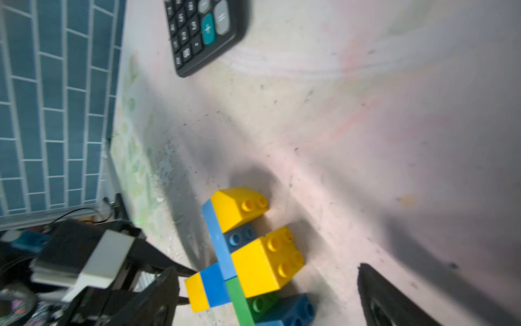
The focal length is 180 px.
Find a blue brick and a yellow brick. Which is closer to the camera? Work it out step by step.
Blue brick: at (51, 65), depth ≈ 43.0 cm
Yellow brick: at (268, 260), depth ≈ 12.0 cm
Depths: 12.0 < 43.0
Closer to the camera: yellow brick
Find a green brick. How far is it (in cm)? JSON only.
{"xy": [250, 308], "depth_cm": 13.4}
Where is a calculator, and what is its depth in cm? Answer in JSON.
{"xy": [207, 24], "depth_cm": 18.2}
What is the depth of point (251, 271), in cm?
12.8
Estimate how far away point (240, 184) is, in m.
0.185
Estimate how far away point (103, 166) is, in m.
0.641
